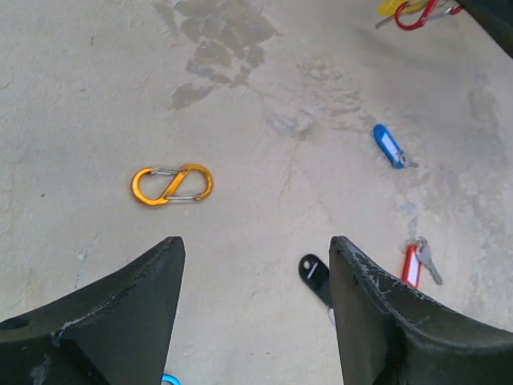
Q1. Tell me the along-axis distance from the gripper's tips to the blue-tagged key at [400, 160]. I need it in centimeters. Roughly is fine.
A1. Around 19 centimeters to go.

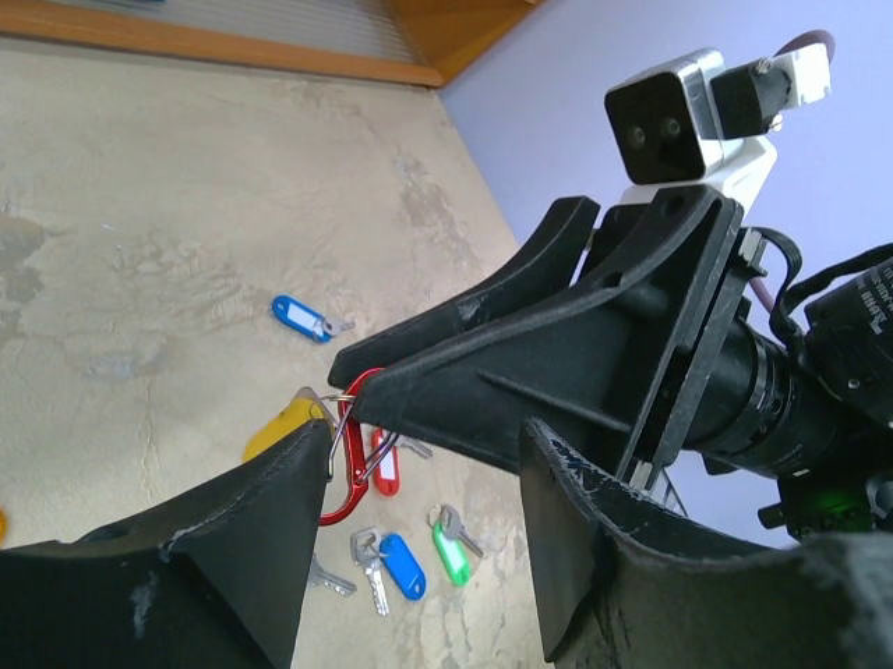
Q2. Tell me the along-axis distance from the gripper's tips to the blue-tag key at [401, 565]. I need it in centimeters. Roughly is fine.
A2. Around 5 centimeters to go.

